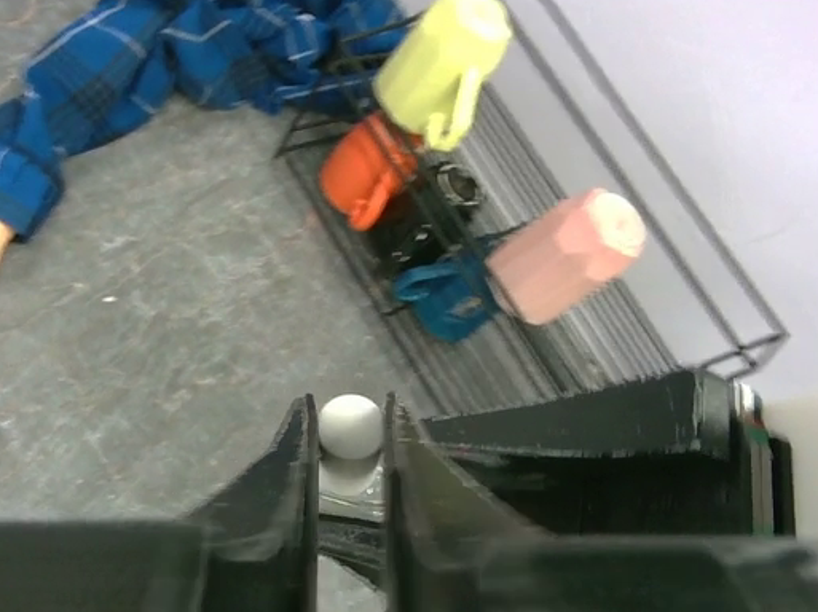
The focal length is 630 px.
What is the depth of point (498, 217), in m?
0.629
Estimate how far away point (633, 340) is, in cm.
78.9
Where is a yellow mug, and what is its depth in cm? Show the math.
Location: (429, 82)
Opposite edges: (409, 32), (481, 86)
Size in the image = √((481 - 409)² + (86 - 32)²) = 90 px
Physical size ≈ 7.8 cm
Depth = focal length · physical size / size in the image = 630 · 7.8 / 90 = 54.6 cm
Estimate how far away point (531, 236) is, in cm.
51.6
